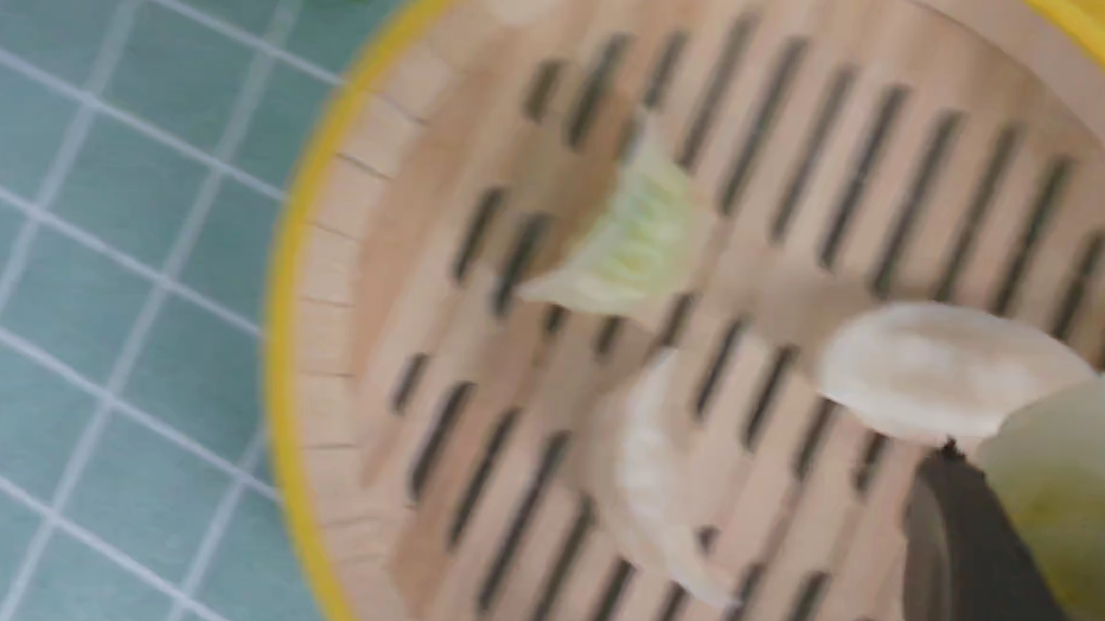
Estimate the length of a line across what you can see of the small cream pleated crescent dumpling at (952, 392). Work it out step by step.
Actual size ~ 3.2 cm
Endpoints: (942, 443), (969, 308)
Size in pixels = sqrt((969 - 942)**2 + (443 - 308)**2) = 138 px
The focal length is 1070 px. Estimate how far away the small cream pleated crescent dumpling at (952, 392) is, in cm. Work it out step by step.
Depth = focal length * actual size / size in pixels = 1070 * 3.2 / 138 = 24.8 cm
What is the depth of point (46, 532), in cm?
32.5
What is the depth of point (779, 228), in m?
0.276
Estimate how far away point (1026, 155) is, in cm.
26.8
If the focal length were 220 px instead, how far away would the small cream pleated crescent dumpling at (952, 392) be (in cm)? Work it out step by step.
Depth = focal length * actual size / size in pixels = 220 * 3.2 / 138 = 5.1 cm
